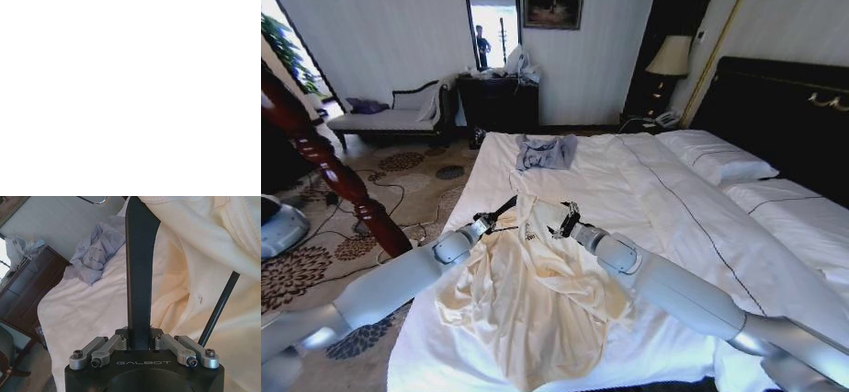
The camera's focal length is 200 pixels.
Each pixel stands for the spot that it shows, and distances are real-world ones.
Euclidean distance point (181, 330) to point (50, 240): 3.04 metres
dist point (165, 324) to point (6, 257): 2.95 metres
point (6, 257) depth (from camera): 2.66 metres
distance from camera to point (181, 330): 0.32 metres
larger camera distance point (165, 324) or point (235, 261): Point (165, 324)
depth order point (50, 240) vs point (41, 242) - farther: Point (50, 240)
